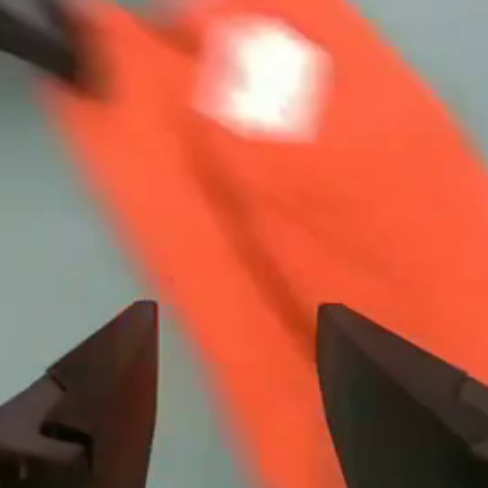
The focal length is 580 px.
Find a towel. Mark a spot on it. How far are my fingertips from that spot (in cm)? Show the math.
Where the fingertips would meet: pixel (235, 327), depth ≈ 10.9 cm
Towel: pixel (354, 210), depth ≈ 24.8 cm
Forward = object depth - fingertip depth = 24.8 - 10.9 = 13.9 cm
Right of the fingertips ≈ 6.4 cm
Down from the fingertips ≈ -2.6 cm
Distance = √(forward² + right² + down²) = √(13.9² + 6.4² + (-2.6)²) = 15.5 cm
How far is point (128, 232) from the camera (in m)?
0.271
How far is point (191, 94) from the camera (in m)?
0.294
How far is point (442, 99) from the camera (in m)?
0.259
